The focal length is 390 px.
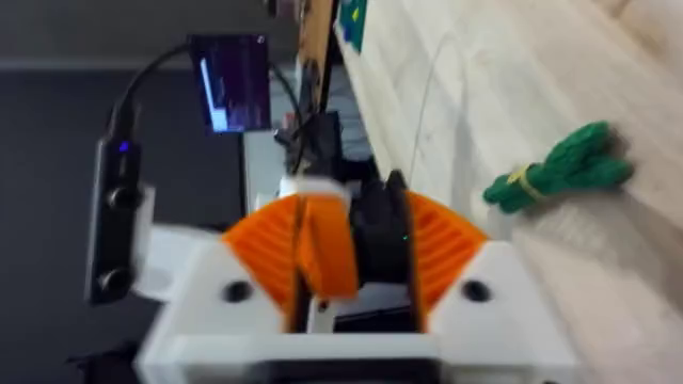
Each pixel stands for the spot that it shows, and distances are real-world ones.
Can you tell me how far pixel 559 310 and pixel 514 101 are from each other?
0.15m

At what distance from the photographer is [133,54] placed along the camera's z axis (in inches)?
120.93

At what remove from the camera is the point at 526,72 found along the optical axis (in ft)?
0.88

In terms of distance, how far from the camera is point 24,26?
274.4cm

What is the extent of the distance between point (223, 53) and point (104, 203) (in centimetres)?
189.2

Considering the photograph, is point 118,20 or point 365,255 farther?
point 118,20

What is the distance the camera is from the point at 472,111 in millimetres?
338

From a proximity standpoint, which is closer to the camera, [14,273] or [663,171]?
[663,171]

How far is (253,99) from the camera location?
227.1 centimetres

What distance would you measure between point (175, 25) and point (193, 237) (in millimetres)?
3148

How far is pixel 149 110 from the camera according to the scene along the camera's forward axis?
3070 mm

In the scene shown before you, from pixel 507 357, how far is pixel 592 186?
155 millimetres

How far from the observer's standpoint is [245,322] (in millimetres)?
101

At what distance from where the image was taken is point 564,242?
0.25 m

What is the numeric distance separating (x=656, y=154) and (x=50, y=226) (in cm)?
266.8

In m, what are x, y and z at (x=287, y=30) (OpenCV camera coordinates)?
(-0.470, -1.252, 3.134)

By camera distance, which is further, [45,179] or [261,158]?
[261,158]

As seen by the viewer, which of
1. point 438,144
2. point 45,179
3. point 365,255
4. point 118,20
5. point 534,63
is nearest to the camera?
point 365,255

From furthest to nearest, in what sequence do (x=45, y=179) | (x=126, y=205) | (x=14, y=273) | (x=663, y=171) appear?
(x=45, y=179), (x=14, y=273), (x=126, y=205), (x=663, y=171)

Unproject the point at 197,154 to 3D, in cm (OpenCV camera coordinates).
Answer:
(-111.5, -24.1, 293.9)

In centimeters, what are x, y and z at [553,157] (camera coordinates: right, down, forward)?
(11.3, -1.6, 21.3)

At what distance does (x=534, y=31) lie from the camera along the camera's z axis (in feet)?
0.85

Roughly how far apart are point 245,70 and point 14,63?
6.529ft
